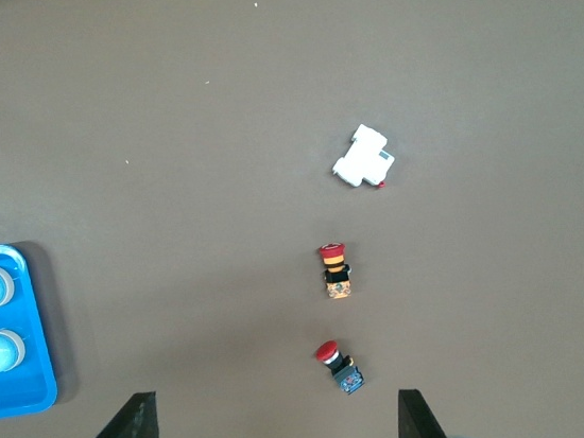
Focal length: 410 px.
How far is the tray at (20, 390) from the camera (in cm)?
64.4
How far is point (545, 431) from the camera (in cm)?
64.5
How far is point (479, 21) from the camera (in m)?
0.574
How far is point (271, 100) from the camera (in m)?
0.594
